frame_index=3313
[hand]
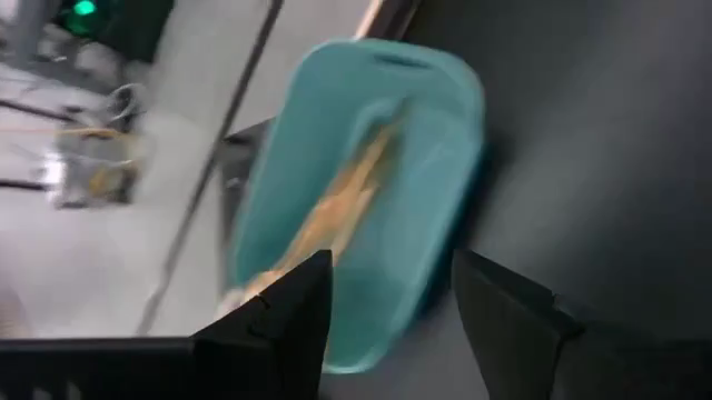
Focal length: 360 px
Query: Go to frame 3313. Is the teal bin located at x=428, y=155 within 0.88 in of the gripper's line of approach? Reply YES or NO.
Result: NO
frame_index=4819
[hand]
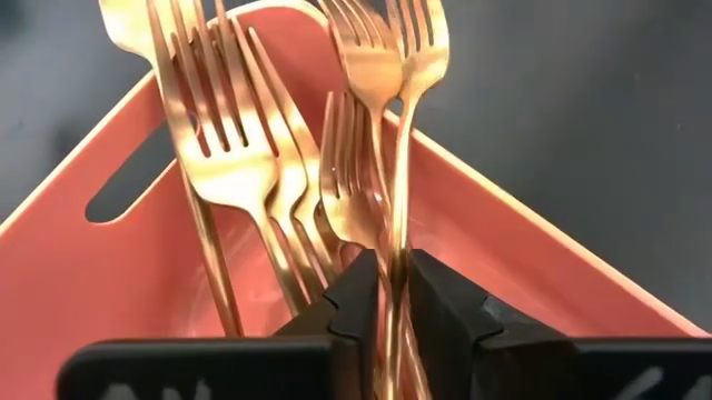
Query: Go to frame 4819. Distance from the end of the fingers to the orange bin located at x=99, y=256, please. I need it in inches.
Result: 4.0
